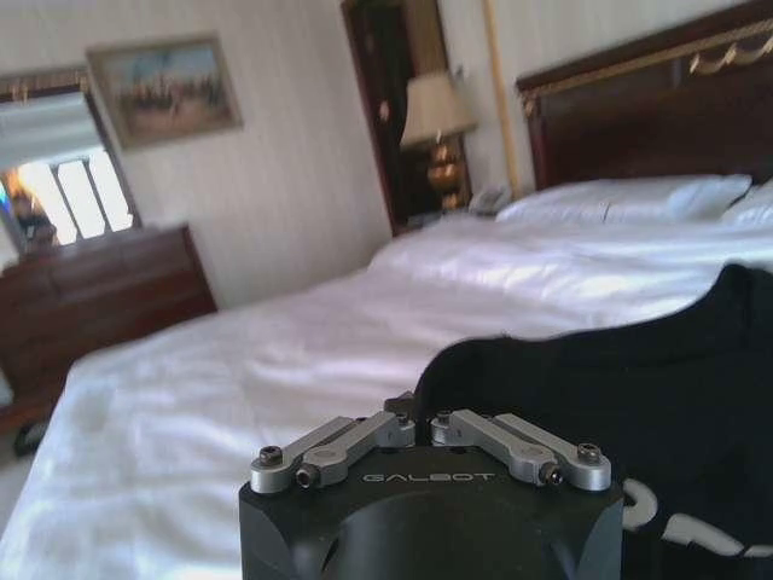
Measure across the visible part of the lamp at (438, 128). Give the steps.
Physical size: about 59.5 cm
Edges: (432, 185), (445, 72)
Apparent size = sqrt((445 - 432)^2 + (185 - 72)^2) = 114 px
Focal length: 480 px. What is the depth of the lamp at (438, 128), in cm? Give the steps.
Distance = focal length * physical size / apparent size = 480 * 59.5 / 114 = 250.5 cm
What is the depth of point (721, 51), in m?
1.524
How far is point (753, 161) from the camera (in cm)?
156.2
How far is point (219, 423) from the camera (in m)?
0.865
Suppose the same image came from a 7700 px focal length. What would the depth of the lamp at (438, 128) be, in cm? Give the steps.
Distance = focal length * physical size / apparent size = 7700 * 59.5 / 114 = 4018.9 cm
